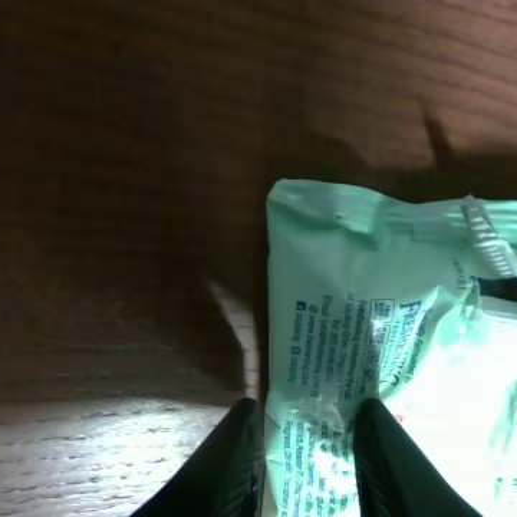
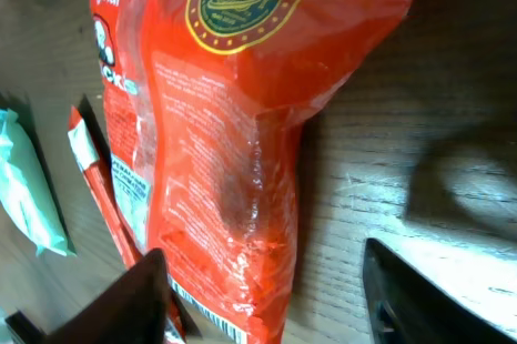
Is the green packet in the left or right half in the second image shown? left
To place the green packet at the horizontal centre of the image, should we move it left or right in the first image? left
